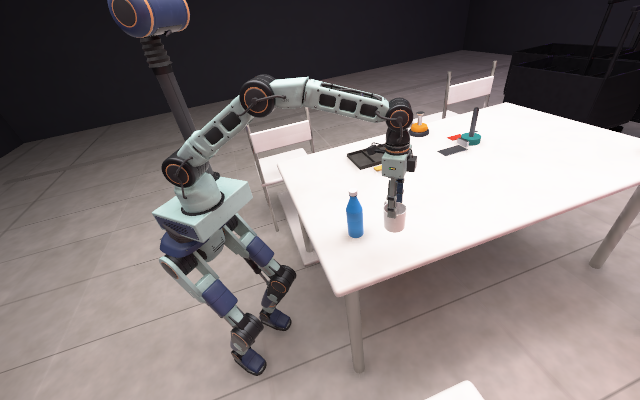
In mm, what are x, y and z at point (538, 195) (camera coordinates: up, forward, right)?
(18, 1094, 873)

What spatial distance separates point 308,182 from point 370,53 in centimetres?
648.0

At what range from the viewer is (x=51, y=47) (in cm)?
489.4

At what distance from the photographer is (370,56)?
6.742 m

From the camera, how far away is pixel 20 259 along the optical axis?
2.406 m

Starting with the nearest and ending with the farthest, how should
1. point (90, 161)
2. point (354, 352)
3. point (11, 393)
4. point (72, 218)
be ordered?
point (354, 352)
point (11, 393)
point (72, 218)
point (90, 161)

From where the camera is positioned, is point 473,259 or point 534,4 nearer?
point 473,259

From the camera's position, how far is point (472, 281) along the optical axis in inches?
65.12

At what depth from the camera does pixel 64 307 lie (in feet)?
6.232

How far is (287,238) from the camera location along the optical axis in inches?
85.83

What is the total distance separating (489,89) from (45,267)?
12.742ft

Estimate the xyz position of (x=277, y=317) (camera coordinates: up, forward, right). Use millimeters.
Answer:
(-667, 1554, -241)

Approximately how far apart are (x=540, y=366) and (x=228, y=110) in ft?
5.527

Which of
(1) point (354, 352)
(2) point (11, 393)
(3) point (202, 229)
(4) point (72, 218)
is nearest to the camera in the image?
(3) point (202, 229)

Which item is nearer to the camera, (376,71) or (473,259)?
(473,259)

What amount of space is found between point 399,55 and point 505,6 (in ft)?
7.673

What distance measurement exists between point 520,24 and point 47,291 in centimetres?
859.3

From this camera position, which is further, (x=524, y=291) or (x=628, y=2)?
(x=628, y=2)

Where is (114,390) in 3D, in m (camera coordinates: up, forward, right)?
(-0.980, 1.409, -1.057)

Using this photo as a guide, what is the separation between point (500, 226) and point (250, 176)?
2.589 meters

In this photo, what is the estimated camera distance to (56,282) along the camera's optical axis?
6.929ft

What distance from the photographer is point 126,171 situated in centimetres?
367.5

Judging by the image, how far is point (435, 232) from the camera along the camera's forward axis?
3.288ft
